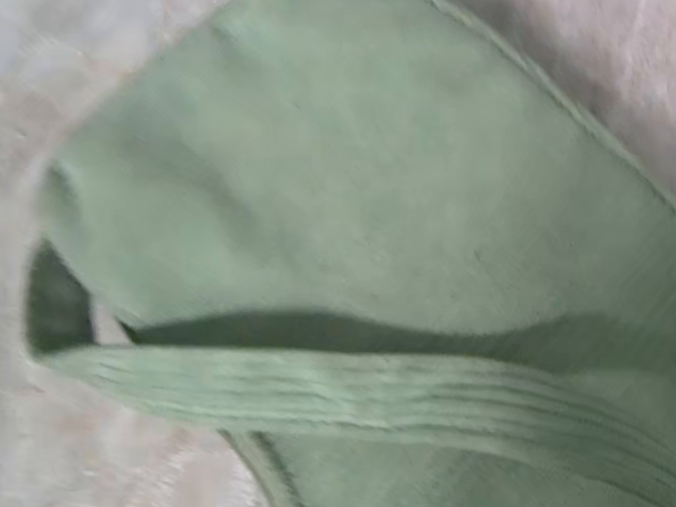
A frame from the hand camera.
**Along the viewing direction, how far away is the spot at pixel (x=572, y=291)?**
8.0in

**distance the spot at pixel (x=355, y=417) and the spot at pixel (x=330, y=328)**
1.5in

**Camera-to-spot at pixel (x=39, y=175) range?**
12.5in

**i need the depth for the spot at pixel (x=80, y=266)**
10.8in

**Which is at less depth: the spot at pixel (x=355, y=417) or the spot at pixel (x=160, y=92)?**
The spot at pixel (x=355, y=417)

